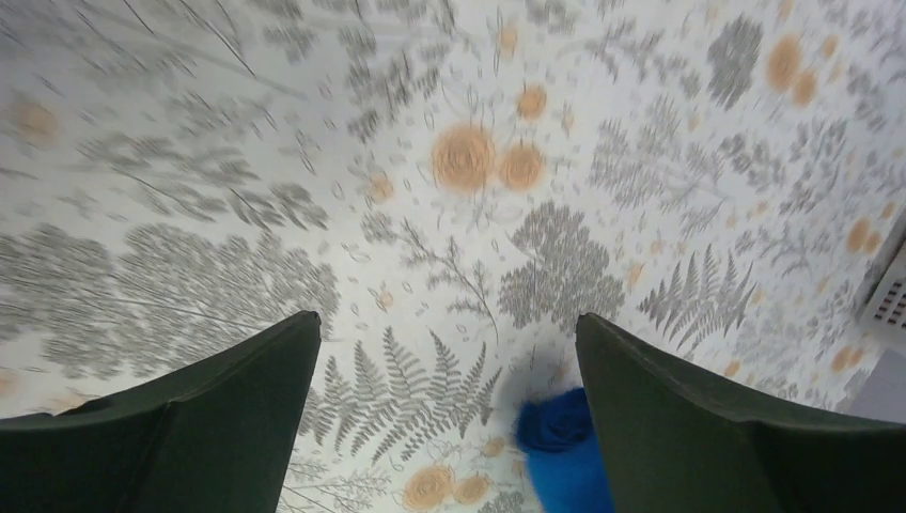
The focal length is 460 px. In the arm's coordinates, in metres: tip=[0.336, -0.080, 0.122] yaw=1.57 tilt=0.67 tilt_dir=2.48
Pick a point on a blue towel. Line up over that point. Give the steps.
Blue towel: at (555, 430)
Where the gripper would land: (352, 227)
Offset right in the picture ≈ 0.135 m
Offset up in the picture ≈ -0.168 m
Picture right, in the arm's axes = (cos(yaw), sin(yaw)) = (cos(1.57), sin(1.57)) = (0.001, 1.000)
Picture up, in the arm's axes = (-sin(yaw), cos(yaw)) = (-1.000, 0.001)
Move = offset right × picture right + offset up × picture up = 0.135 × (0.001, 1.000) + (-0.168) × (-1.000, 0.001) = (0.168, 0.135) m
Goal = tip + move = (0.336, -0.080) + (0.168, 0.135) = (0.504, 0.055) m
Length of the move = √(0.168² + 0.135²) = 0.216 m
Already lined up (within 0.02 m)? 0.216 ≥ 0.02, so no
